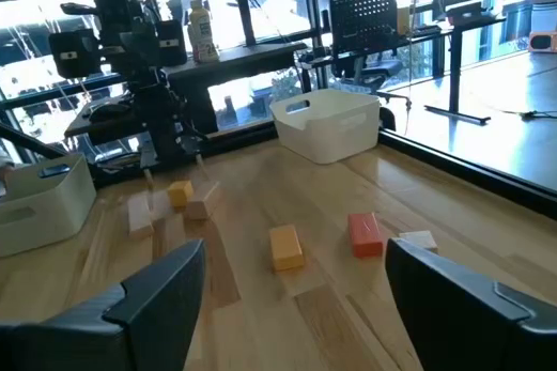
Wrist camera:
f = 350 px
For alignment with the red block, the direction of travel is right.
Depth-wise, along the approach, the red block lies in front of the fingers by 226 mm.
